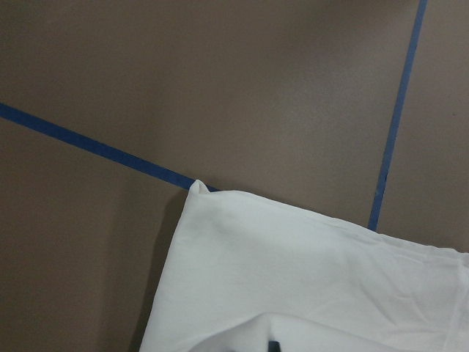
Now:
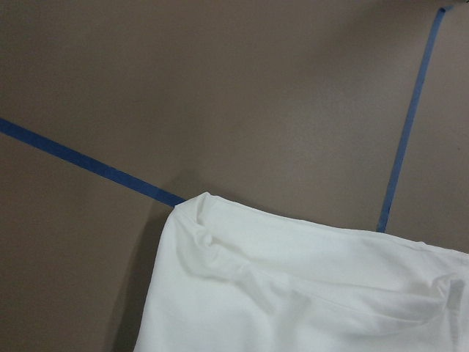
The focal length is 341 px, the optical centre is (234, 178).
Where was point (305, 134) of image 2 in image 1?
[299, 104]
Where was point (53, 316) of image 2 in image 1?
[51, 294]
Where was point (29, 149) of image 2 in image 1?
[17, 127]
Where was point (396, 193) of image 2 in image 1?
[392, 161]
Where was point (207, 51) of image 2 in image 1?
[194, 22]
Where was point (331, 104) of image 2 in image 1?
[323, 72]
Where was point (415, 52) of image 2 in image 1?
[406, 18]
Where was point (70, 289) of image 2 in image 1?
[67, 266]
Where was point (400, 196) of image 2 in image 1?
[397, 163]
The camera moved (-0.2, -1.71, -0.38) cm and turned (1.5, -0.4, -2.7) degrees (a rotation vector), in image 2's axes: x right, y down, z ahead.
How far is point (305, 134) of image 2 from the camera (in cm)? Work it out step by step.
In image 1: (299, 104)
Lens distortion: small
Without the rotation = (299, 104) rotated by (-1.5, 0.4, 2.7) degrees = (304, 116)
Parallax in y = 116 - 134 = -18 px
Pixels from centre = 116 - 178 = -62 px
Depth = (focal length * move down - pixels from centre * move ahead) / parallax = (341 * (-1.71) - (-62) * (-0.38)) / (-18) = (-583.11 - 23.56) / (-18) = -606.67 / (-18) = 33.7 cm
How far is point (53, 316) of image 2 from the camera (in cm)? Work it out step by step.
In image 1: (51, 294)
Lens distortion: small
Without the rotation = (51, 294) rotated by (-1.5, 0.4, 2.7) degrees = (47, 295)
Parallax in y = 295 - 316 = -21 px
Pixels from centre = 295 - 178 = 117 px
Depth = (focal length * move down - pixels from centre * move ahead) / parallax = (341 * (-1.71) - 117 * (-0.38)) / (-21) = (-583.11 - (-44.46)) / (-21) = -538.65 / (-21) = 25.6 cm
